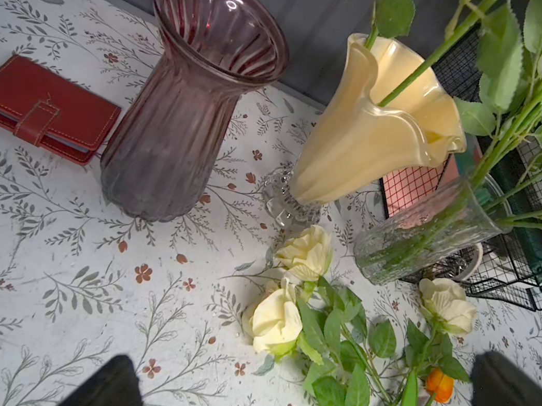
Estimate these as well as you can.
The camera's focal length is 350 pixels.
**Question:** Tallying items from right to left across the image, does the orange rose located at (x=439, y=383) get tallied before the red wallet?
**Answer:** yes

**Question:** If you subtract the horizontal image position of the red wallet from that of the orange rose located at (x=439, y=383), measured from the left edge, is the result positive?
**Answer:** yes

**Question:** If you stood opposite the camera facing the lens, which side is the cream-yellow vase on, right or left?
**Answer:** left

